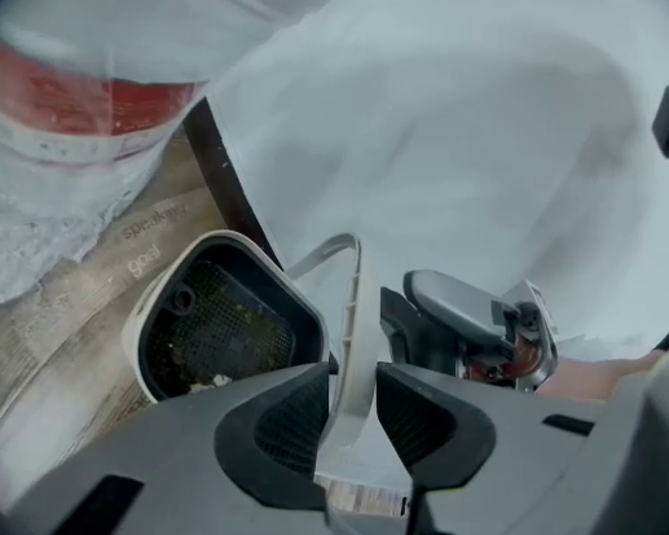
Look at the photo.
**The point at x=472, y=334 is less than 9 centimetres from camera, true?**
Nope.

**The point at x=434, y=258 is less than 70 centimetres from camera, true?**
Yep.

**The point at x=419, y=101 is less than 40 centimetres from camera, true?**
Yep.

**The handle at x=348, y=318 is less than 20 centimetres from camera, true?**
Yep.

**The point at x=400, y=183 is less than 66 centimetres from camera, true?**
Yep.

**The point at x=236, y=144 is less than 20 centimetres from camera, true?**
Nope.

